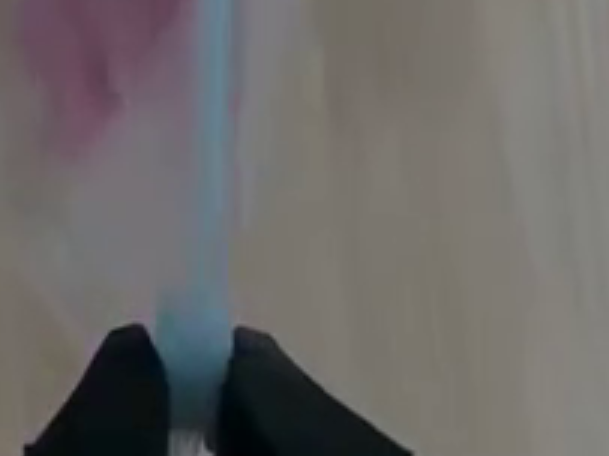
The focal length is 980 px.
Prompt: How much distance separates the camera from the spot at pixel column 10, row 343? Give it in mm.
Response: 236 mm

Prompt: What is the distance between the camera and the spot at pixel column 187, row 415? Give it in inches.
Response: 3.9 in

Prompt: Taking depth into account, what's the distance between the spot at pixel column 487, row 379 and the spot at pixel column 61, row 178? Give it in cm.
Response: 12.3 cm

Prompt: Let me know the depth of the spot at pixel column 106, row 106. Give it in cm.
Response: 24.3 cm

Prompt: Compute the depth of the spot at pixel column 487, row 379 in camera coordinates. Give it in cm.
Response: 27.1 cm

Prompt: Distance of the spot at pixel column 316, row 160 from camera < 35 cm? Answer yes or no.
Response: yes

